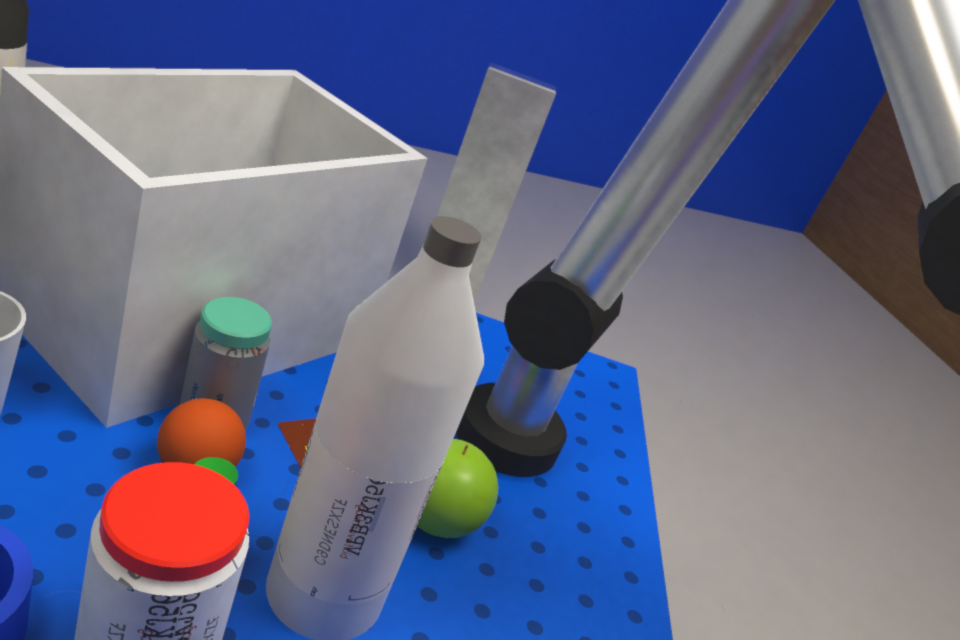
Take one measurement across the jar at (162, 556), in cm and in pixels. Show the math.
True span ≈ 8.0 cm
Edges: (89, 545), (241, 568)
Span in pixels = √((241 - 89)² + (568 - 545)²) = 154 px
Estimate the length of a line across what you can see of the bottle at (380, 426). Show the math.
True span ≈ 8.3 cm
Edges: (321, 402), (445, 454)
Span in pixels = √((445 - 321)² + (454 - 402)²) = 134 px
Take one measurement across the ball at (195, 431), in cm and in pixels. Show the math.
True span ≈ 6.3 cm
Edges: (159, 429), (245, 434)
Span in pixels = √((245 - 159)² + (434 - 429)²) = 86 px
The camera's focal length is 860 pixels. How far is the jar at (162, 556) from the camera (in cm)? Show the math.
Distance from the camera = focal length × true span / span in pixels = 860 × 8.0 / 154 = 44.7 cm
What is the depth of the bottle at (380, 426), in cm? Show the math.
Distance from the camera = focal length × true span / span in pixels = 860 × 8.3 / 134 = 53.3 cm
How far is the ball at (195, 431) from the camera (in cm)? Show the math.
Distance from the camera = focal length × true span / span in pixels = 860 × 6.3 / 86 = 63.0 cm
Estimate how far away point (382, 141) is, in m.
0.839
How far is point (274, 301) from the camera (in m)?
0.774
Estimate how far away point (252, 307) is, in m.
0.712
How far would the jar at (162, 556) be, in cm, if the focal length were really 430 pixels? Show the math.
Distance from the camera = focal length × true span / span in pixels = 430 × 8.0 / 154 = 22.3 cm
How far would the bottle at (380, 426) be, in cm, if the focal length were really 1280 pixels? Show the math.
Distance from the camera = focal length × true span / span in pixels = 1280 × 8.3 / 134 = 79.3 cm
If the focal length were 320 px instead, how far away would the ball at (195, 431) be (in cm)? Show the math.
Distance from the camera = focal length × true span / span in pixels = 320 × 6.3 / 86 = 23.4 cm
